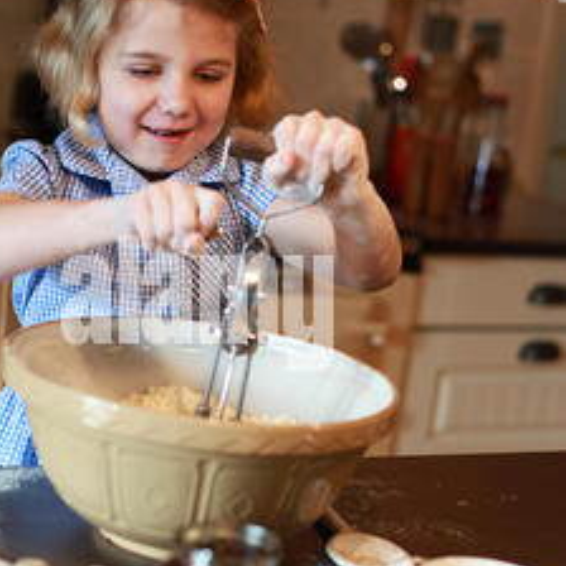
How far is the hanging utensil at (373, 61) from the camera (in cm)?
293.2
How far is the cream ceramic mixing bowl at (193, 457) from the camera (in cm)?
95.7
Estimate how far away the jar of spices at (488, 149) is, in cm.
283.4
